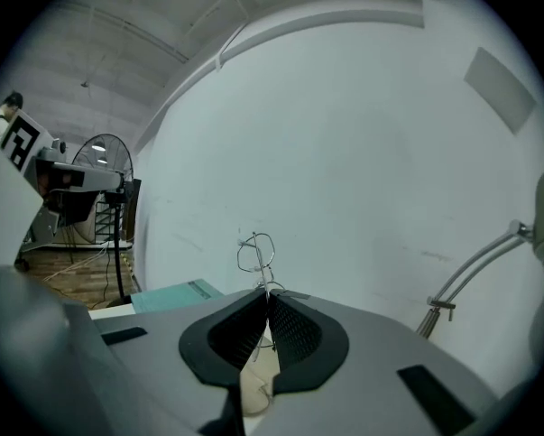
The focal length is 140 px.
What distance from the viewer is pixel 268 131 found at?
360mm

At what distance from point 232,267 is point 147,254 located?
91.5 centimetres

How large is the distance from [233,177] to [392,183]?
408mm

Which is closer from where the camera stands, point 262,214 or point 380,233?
point 380,233

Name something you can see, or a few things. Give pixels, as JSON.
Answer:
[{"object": "glasses", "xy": [254, 253]}, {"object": "fan", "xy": [106, 161]}]

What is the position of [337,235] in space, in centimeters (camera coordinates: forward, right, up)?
(25.3, 13.0, -3.3)

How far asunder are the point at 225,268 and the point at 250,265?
0.094m

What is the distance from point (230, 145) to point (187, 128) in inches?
19.86

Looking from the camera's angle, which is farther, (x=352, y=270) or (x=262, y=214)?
(x=262, y=214)

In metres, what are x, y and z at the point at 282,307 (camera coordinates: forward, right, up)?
(0.084, 0.008, -0.061)

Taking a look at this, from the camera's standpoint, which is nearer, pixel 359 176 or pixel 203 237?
pixel 359 176

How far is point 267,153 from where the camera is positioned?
0.354m

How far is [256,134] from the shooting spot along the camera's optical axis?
38.1 cm

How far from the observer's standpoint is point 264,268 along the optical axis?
31.9cm

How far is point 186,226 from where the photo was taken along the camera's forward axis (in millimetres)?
511

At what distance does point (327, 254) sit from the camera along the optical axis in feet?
0.845

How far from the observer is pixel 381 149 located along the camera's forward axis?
223 millimetres

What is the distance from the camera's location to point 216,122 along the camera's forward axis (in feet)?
1.631
